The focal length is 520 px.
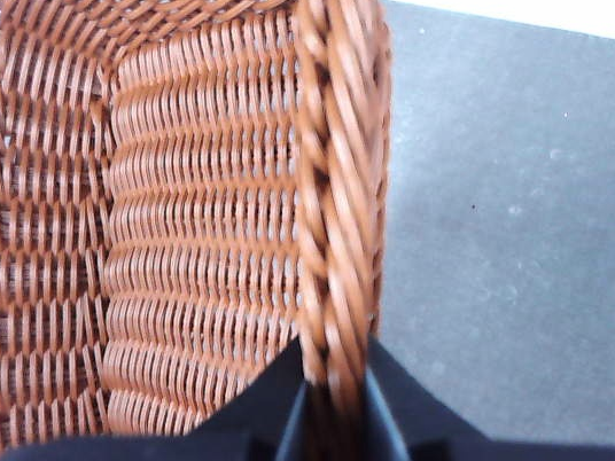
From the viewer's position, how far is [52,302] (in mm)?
252

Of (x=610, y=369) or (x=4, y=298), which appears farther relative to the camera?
(x=610, y=369)

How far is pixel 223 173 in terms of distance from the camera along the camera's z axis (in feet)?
0.71

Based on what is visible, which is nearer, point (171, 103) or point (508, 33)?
point (171, 103)

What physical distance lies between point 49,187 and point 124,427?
116mm

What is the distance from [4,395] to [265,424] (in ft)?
0.68

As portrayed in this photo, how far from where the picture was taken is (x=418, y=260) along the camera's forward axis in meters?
0.50

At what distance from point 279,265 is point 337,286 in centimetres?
9.2

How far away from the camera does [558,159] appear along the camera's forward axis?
0.53 m

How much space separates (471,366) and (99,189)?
331 millimetres

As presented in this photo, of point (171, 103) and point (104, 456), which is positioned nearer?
point (104, 456)

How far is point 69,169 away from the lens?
25.8 centimetres

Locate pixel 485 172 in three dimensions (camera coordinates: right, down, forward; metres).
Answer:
(0.189, -0.062, 0.540)

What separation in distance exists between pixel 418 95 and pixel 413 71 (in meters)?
0.04

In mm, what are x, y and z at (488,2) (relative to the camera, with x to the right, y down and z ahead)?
(228, -288, 648)

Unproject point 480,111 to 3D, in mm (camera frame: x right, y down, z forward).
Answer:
(197, -136, 584)

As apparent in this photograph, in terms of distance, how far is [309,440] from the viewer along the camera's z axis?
0.11m

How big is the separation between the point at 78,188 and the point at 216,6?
0.364ft

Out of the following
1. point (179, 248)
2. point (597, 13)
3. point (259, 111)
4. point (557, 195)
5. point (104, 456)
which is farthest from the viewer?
point (597, 13)

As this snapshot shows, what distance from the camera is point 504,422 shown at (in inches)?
16.22

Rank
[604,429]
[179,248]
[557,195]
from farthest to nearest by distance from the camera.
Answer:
[557,195] > [604,429] > [179,248]

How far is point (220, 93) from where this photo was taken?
0.723 feet

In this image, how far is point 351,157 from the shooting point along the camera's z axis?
0.10 meters
